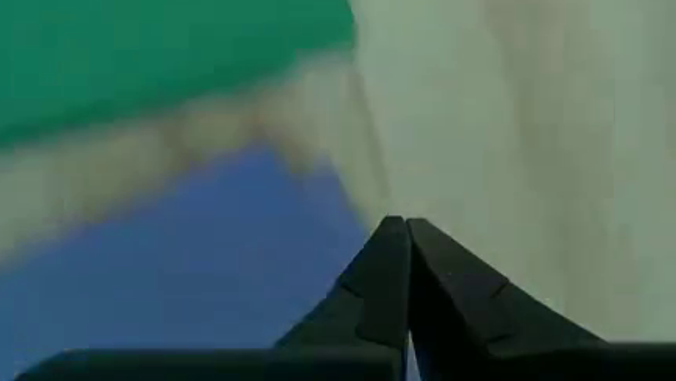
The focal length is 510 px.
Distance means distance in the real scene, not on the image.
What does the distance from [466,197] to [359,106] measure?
0.041m

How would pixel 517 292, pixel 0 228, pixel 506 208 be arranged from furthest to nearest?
pixel 506 208, pixel 0 228, pixel 517 292

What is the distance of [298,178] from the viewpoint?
0.461ft

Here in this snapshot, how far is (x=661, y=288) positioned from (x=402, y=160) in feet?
0.313

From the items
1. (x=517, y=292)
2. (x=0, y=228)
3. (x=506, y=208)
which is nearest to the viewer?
(x=517, y=292)

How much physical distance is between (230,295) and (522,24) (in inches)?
4.58

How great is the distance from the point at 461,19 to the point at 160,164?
95 mm

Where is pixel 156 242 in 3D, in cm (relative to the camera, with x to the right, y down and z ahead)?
(-4.6, 1.3, 13.4)

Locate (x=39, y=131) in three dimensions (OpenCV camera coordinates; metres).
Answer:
(-0.075, -0.015, 0.130)

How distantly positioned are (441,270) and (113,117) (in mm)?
96

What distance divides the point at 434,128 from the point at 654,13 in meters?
0.087

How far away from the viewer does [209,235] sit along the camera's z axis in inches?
5.34

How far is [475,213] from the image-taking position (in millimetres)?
149

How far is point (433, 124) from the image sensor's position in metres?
0.147

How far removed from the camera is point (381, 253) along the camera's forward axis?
0.086m

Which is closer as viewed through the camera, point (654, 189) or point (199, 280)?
point (199, 280)

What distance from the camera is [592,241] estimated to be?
0.156m

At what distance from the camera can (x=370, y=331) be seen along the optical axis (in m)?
0.062

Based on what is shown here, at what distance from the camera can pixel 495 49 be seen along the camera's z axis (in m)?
0.150

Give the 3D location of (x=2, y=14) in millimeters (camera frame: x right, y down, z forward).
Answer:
(-84, -44, 128)

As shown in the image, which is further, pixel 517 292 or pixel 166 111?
pixel 166 111

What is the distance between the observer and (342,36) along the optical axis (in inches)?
5.56
